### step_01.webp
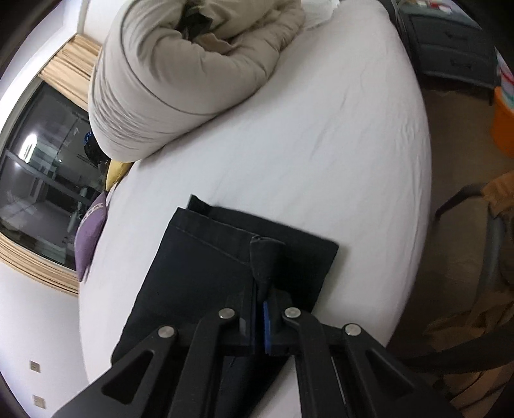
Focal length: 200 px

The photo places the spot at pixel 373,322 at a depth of 8.3 cm.
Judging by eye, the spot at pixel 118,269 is 34.1 cm from the camera.
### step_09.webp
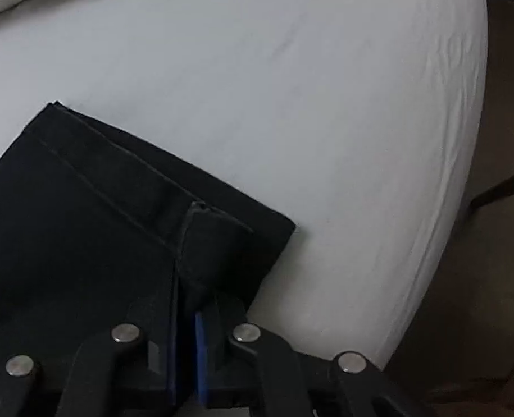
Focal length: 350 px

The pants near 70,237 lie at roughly 13.8 cm from the camera.
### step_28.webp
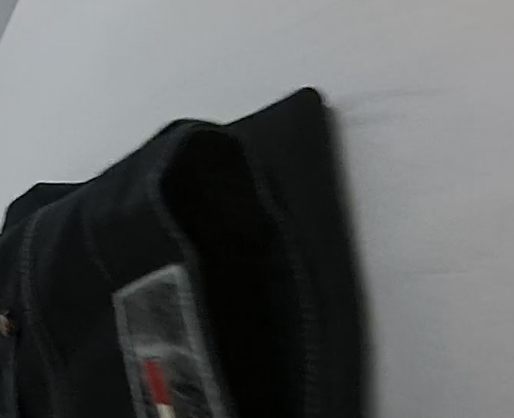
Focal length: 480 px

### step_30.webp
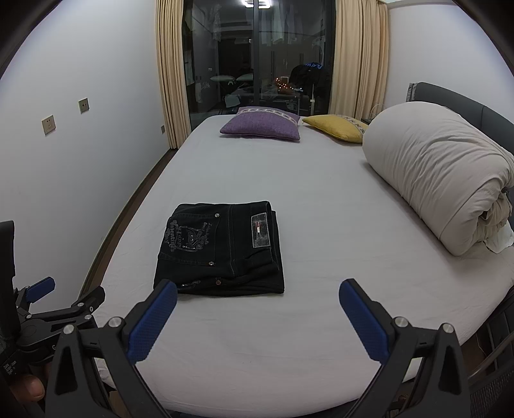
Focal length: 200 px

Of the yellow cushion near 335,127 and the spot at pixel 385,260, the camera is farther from the yellow cushion near 335,127.
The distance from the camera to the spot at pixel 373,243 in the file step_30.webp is 42.5 cm.
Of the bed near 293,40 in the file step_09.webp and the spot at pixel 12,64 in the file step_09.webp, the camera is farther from the spot at pixel 12,64 in the file step_09.webp.
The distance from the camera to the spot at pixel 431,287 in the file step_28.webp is 10.0 cm.
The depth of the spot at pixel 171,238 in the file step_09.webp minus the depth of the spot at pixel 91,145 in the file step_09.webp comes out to -2.6 cm.
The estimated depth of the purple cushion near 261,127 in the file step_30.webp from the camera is 99.8 cm.
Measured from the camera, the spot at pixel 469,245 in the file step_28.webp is 9.4 cm away.
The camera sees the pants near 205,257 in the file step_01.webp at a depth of 16.0 cm.
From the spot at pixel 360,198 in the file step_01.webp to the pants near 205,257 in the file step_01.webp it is 12.7 cm.
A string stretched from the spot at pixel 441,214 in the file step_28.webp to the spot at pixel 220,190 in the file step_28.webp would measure 5.7 cm.
